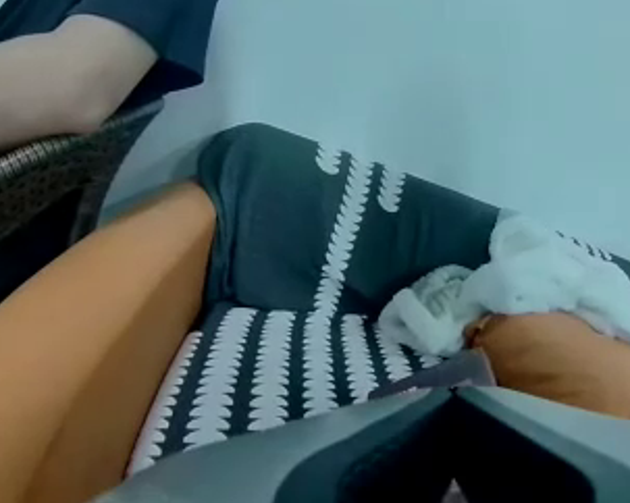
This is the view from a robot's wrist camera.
**What's the range from the camera to the point at column 362, row 38? A rough figure will do.**
19 in

**How far away does the point at column 394, row 308 sit from the point where this was shot? A rough figure will do.**
22 in

**Need depth of the point at column 531, row 373 from the camera. A rough figure will do.**
15 in

**Tell me the distance from the viewpoint to the point at column 624, row 350. A rough figure will do.**
15 in

**What is the depth value of the point at column 421, row 84? A rough figure will do.**
20 in

